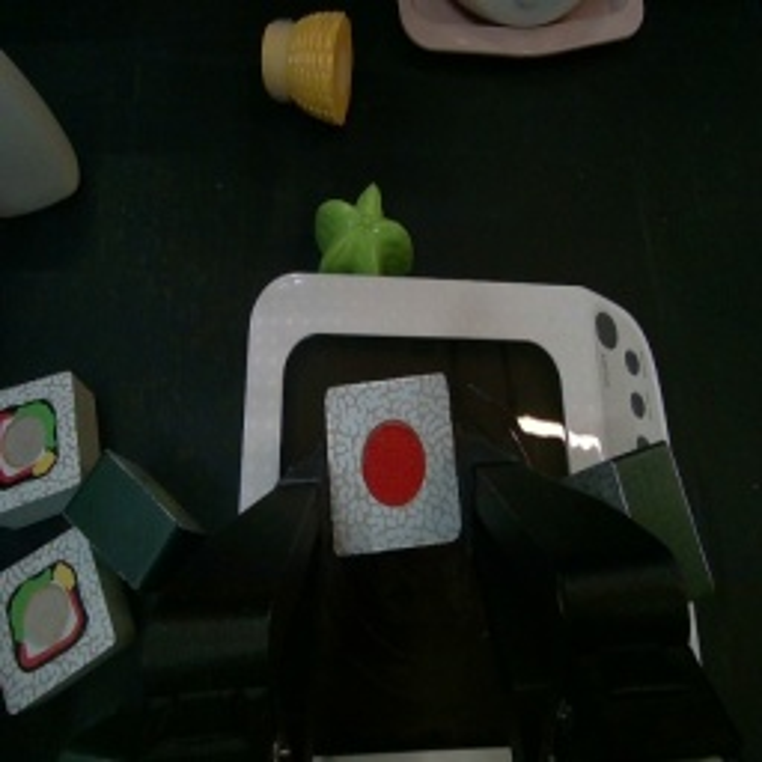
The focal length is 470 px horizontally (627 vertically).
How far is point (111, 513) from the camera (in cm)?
16.4
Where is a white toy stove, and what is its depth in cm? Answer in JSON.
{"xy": [302, 314], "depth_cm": 18.8}
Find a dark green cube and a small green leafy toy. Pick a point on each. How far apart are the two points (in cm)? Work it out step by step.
Dark green cube: pixel (123, 516), depth ≈ 16.4 cm
Small green leafy toy: pixel (364, 230), depth ≈ 20.4 cm
Difference in the image plane ≈ 12.0 cm
Depth difference = 20.4 - 16.4 = 4.0 cm
Distance = sqrt(difference in the image plane^2 + depth difference^2) = sqrt(12.0^2 + 4.0^2) = 12.6 cm
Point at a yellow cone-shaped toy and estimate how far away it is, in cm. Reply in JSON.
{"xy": [311, 58], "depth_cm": 22.2}
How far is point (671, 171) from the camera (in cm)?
25.7
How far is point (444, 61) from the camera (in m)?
0.266
